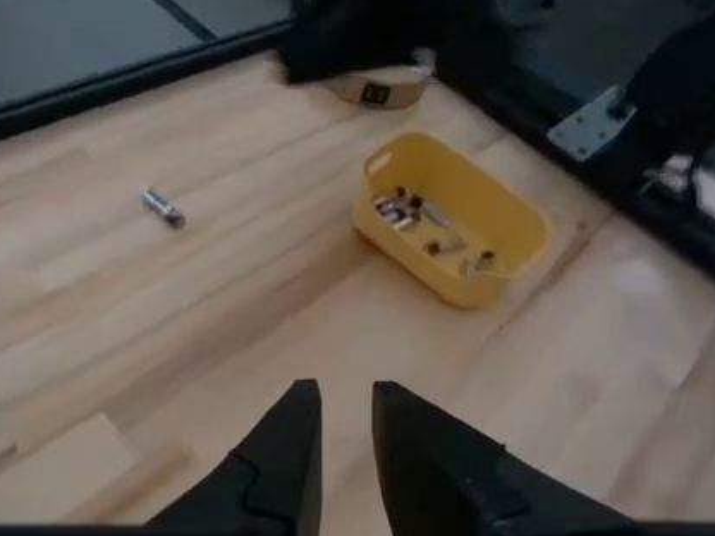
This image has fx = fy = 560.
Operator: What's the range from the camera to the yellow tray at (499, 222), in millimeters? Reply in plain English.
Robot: Seen from the camera, the yellow tray at (499, 222) lies at a depth of 495 mm.
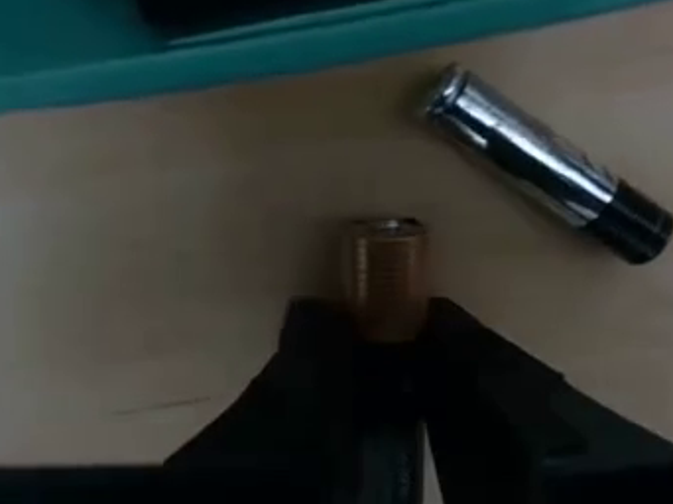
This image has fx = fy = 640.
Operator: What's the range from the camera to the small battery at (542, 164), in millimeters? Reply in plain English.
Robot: Seen from the camera, the small battery at (542, 164) lies at a depth of 95 mm.
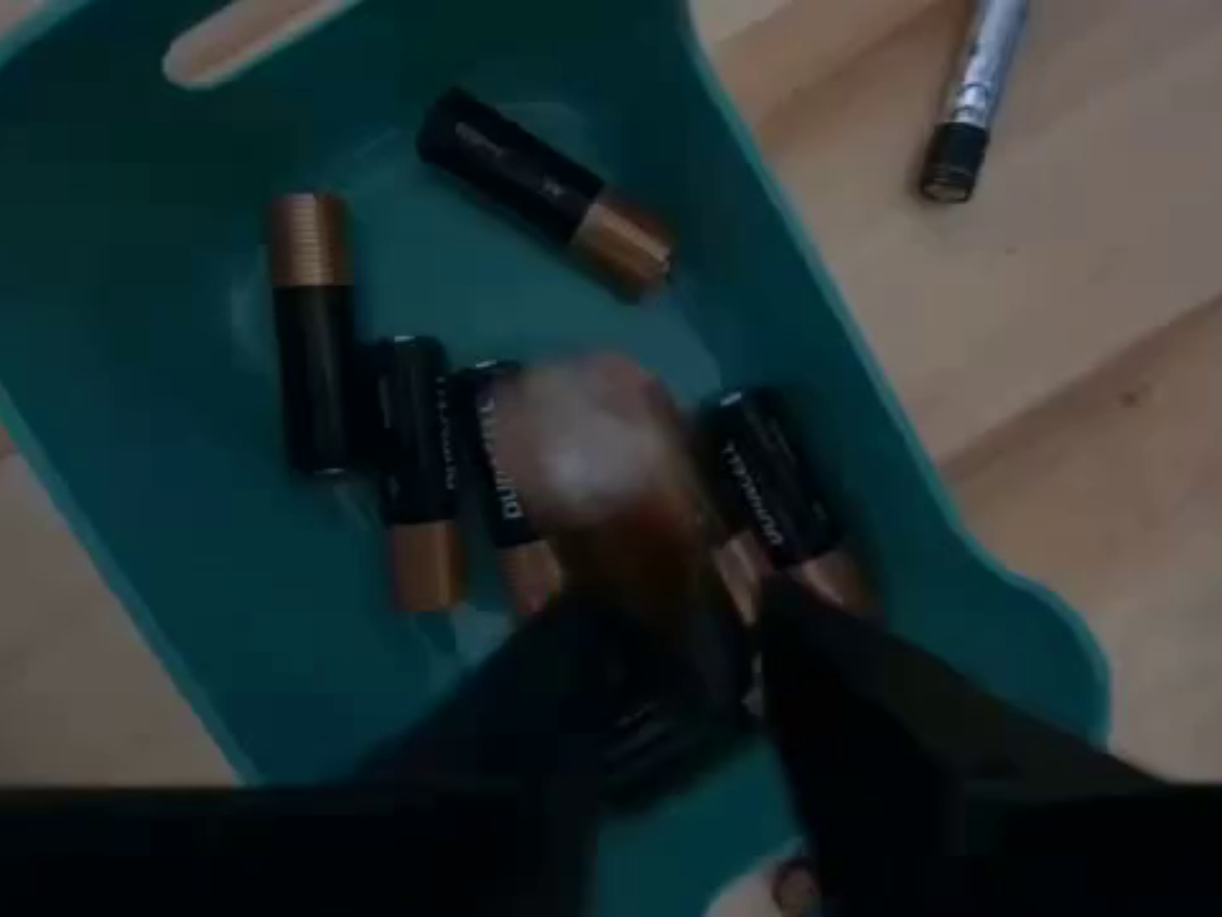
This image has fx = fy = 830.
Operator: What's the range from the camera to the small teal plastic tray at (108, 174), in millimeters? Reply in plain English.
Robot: Seen from the camera, the small teal plastic tray at (108, 174) lies at a depth of 116 mm.
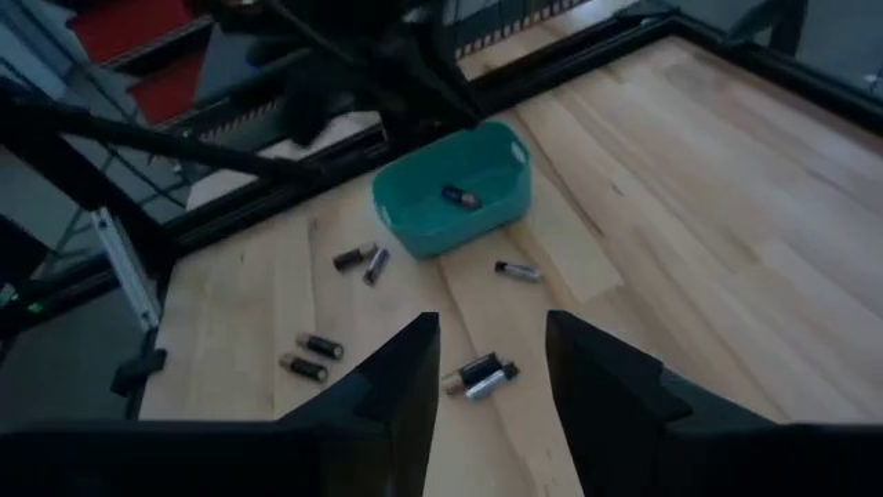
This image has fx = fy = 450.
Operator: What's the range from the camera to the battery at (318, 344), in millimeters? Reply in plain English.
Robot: Seen from the camera, the battery at (318, 344) lies at a depth of 410 mm.
